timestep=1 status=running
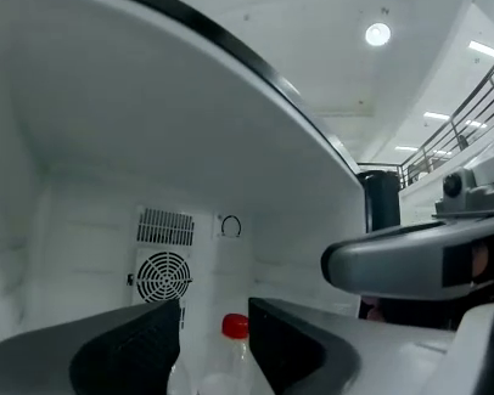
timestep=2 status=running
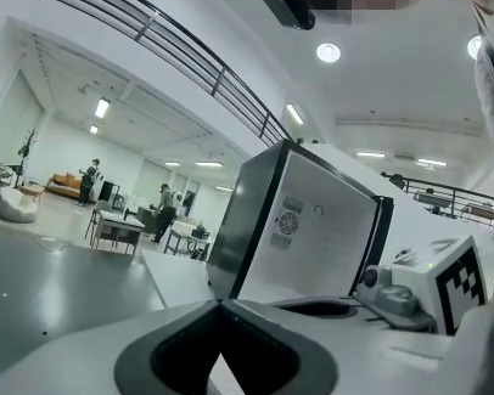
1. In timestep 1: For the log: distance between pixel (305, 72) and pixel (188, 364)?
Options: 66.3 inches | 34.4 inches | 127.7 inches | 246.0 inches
246.0 inches
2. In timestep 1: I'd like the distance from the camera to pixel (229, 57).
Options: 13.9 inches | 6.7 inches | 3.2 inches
3.2 inches
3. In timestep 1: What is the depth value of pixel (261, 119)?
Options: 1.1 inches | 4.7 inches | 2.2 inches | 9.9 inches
4.7 inches
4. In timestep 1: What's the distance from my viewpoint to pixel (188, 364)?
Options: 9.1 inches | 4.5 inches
9.1 inches
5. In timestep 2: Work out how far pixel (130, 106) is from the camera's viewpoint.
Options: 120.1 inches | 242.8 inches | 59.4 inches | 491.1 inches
120.1 inches
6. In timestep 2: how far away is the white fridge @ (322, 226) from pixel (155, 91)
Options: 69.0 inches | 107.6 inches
107.6 inches
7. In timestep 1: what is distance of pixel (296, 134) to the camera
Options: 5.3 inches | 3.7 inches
5.3 inches
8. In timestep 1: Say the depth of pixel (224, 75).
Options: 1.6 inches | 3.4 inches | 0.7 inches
3.4 inches
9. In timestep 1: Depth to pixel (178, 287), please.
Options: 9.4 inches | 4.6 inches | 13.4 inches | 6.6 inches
9.4 inches
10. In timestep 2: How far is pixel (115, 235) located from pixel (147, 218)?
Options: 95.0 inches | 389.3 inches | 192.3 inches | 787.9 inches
95.0 inches
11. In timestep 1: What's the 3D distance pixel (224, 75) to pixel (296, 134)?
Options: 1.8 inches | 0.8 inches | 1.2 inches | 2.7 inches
2.7 inches
